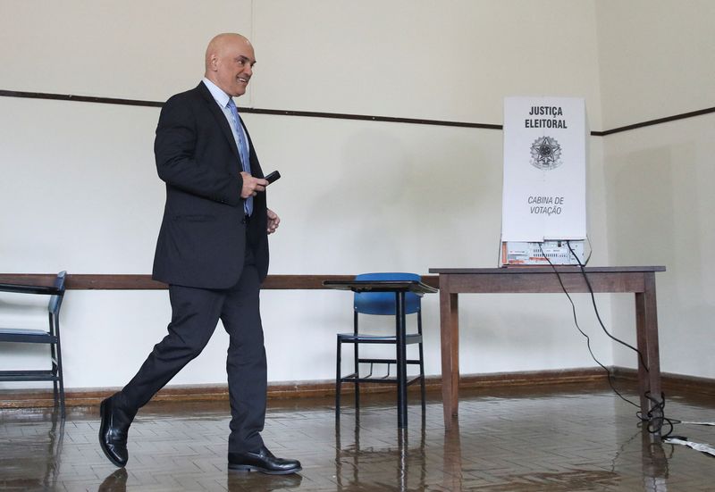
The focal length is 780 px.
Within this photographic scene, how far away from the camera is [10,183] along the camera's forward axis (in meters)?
5.39

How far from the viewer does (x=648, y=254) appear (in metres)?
6.47

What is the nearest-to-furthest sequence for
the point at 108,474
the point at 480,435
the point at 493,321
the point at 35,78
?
1. the point at 108,474
2. the point at 480,435
3. the point at 35,78
4. the point at 493,321

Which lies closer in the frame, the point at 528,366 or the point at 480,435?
the point at 480,435

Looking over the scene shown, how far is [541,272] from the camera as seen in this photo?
13.7 feet

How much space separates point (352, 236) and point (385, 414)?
1.71 meters

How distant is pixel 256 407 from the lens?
3.11 metres

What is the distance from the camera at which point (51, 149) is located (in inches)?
216

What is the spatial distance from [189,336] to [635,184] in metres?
4.80

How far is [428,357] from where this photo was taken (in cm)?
630

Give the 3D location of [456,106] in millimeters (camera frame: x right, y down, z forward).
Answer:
(834, -1178, 6566)

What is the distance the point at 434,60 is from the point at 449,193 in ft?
3.70

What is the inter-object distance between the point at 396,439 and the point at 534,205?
1438mm

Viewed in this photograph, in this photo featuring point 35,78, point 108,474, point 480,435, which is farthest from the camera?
point 35,78

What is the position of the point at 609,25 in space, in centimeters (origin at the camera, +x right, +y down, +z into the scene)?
(225, -196, 691)

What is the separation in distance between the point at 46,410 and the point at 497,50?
458cm

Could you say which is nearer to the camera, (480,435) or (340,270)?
(480,435)

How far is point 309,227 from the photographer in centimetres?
605

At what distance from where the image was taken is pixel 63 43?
5.54 metres

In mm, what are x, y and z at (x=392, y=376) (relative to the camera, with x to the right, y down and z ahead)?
(278, 1027, 6117)

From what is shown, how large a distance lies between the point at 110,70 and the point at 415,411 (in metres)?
3.24

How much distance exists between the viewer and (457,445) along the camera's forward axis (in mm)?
3740

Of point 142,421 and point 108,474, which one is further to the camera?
point 142,421
